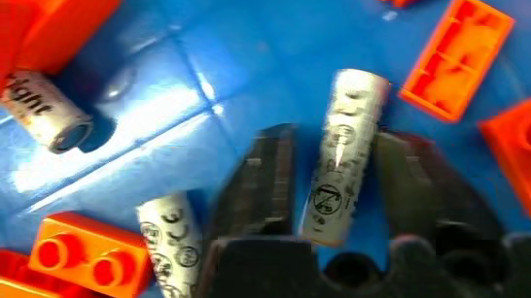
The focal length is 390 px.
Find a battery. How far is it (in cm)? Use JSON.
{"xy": [360, 91], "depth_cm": 10.5}
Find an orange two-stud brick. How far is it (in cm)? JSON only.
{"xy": [528, 145], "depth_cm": 10.2}
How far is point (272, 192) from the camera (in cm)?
7.9
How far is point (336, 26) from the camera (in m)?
0.118
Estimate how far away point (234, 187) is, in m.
0.083
